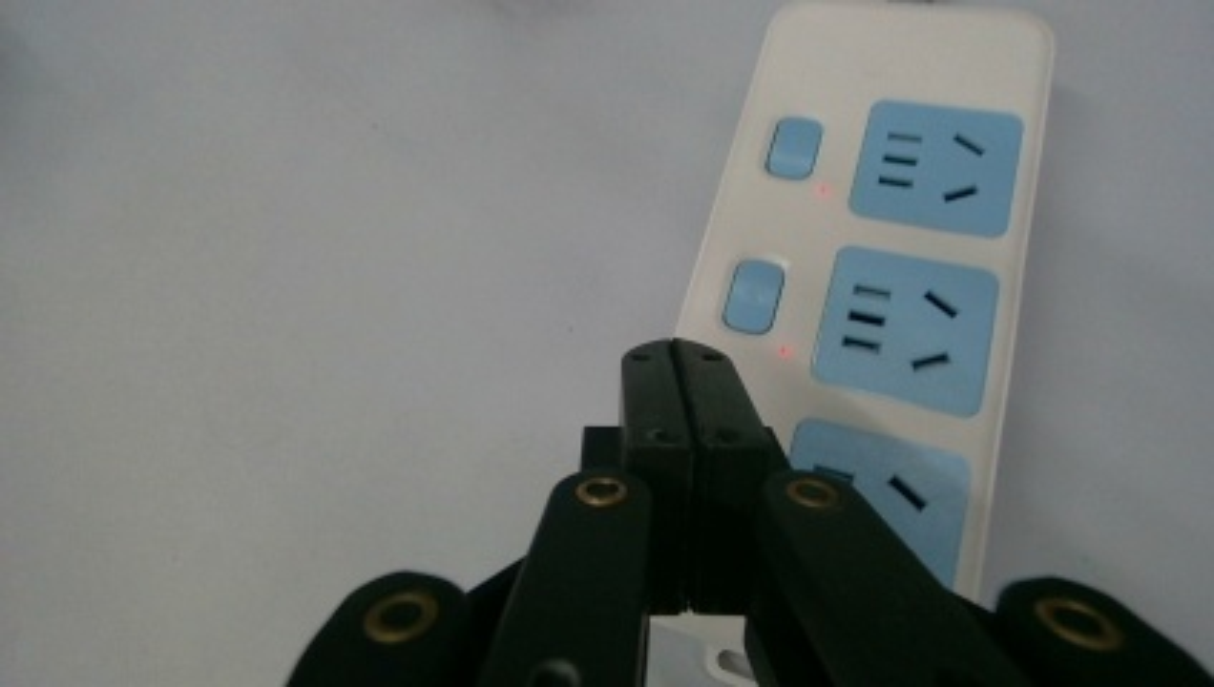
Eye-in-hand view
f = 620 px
> After turning the picture upside down, would the blue switch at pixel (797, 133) end up nearer the top edge than the white power strip?
No
> Turning the picture 90 degrees anticlockwise into portrait, which half would hold the blue switch, the bottom or top?
Top
